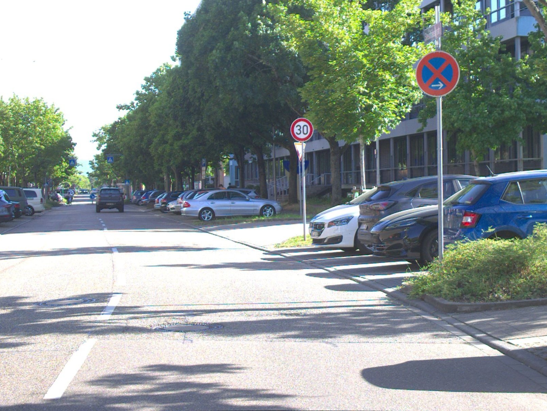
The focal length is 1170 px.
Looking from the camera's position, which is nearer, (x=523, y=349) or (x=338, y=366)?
(x=338, y=366)

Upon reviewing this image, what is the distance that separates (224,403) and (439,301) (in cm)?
636

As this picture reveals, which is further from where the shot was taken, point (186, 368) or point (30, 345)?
point (30, 345)

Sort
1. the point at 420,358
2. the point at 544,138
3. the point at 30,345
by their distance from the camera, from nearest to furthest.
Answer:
the point at 420,358 → the point at 30,345 → the point at 544,138

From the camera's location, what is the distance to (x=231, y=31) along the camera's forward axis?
50.9 meters

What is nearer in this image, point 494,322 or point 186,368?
point 186,368

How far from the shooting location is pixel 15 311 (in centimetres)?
1442

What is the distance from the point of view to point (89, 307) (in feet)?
47.1

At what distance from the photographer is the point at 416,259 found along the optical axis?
1913cm

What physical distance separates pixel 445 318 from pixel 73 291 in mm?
6080

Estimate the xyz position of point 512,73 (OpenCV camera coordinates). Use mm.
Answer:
(9396, -5132, 45898)

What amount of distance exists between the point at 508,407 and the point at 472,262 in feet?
22.7

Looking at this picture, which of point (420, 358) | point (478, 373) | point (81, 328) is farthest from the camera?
point (81, 328)

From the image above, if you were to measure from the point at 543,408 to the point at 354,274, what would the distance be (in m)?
11.7

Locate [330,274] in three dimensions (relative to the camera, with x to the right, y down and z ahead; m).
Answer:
(0.99, 1.18, 20.27)

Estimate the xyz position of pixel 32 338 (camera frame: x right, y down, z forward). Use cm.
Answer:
(-239, 132, 1169)

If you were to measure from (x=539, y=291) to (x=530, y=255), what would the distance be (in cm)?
86

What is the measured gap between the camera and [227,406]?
26.5 feet

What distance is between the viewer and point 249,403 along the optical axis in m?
8.12

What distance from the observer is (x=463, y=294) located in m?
13.9

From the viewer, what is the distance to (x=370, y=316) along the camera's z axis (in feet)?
44.2

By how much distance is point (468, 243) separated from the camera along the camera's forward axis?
1693cm

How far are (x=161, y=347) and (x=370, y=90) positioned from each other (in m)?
19.6
